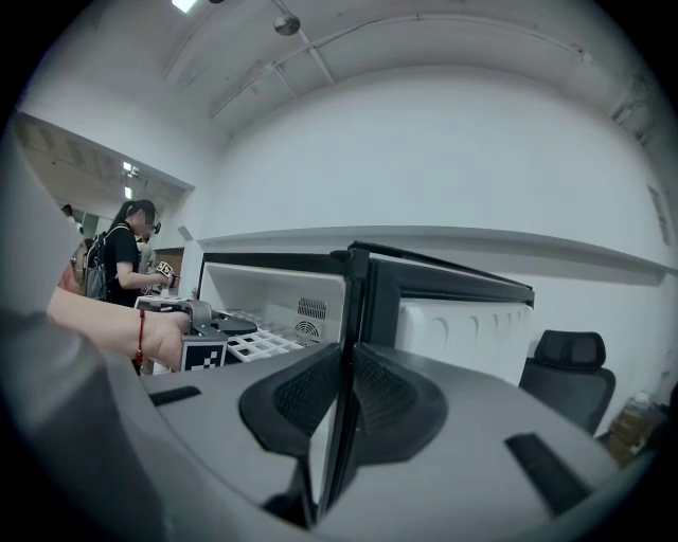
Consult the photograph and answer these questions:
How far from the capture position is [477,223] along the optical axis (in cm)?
55.1

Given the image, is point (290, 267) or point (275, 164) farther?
point (275, 164)

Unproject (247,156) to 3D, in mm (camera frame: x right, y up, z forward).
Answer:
(-1006, 1146, 1321)

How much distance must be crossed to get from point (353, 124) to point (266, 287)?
1126mm

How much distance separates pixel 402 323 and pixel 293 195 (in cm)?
104.3

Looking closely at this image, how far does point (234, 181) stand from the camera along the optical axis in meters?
1.32

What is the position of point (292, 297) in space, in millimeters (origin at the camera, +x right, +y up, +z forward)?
(-150, -90, 451)

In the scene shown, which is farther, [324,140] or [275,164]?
[275,164]

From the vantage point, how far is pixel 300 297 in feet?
1.44

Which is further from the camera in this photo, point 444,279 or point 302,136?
point 302,136

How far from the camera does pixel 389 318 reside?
0.11 m

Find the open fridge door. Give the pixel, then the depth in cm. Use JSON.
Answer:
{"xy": [457, 319], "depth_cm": 14.1}

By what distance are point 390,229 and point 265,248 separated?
0.91 meters

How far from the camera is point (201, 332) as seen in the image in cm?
14.6

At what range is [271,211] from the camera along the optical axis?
3.316 feet

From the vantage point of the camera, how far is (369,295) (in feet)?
0.34

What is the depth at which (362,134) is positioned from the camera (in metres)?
0.82

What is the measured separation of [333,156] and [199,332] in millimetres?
1066
